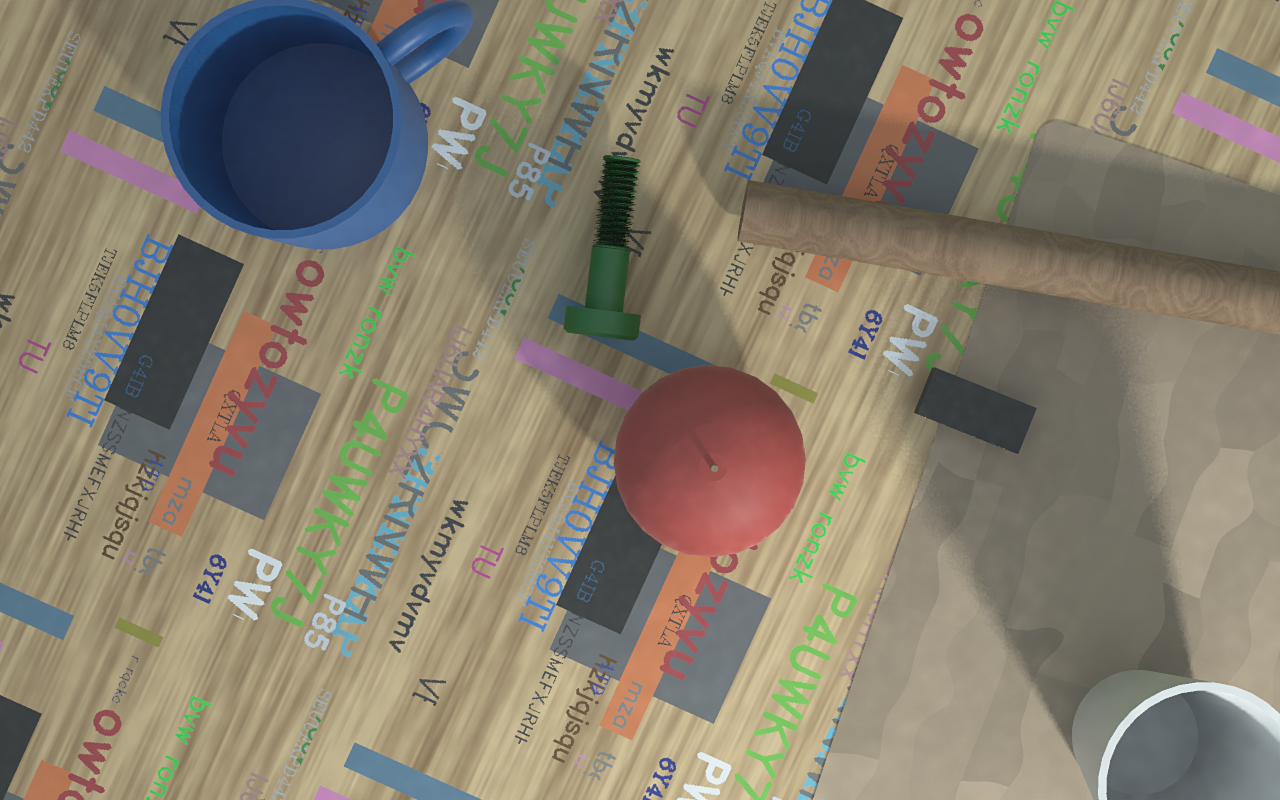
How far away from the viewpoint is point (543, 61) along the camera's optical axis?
0.805 metres

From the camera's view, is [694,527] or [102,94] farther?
[102,94]

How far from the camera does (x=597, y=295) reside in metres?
0.786

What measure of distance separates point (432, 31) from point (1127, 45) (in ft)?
0.946

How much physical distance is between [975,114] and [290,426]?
1.013 ft

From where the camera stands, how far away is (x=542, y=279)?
31.81 inches

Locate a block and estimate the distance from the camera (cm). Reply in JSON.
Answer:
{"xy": [975, 410], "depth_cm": 80.0}

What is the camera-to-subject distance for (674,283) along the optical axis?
0.808m

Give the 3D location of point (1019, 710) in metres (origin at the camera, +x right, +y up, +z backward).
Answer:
(0.157, -0.128, -0.815)

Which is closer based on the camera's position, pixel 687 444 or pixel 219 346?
pixel 687 444

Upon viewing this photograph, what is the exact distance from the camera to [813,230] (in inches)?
30.81

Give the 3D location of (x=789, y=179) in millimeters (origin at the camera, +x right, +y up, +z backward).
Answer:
(61, 90, -807)

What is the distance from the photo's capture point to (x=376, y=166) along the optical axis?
0.802 meters

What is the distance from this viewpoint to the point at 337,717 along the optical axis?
0.814 m

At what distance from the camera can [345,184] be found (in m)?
0.802

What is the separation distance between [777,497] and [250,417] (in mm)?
222

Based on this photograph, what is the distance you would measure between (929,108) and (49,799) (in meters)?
0.461
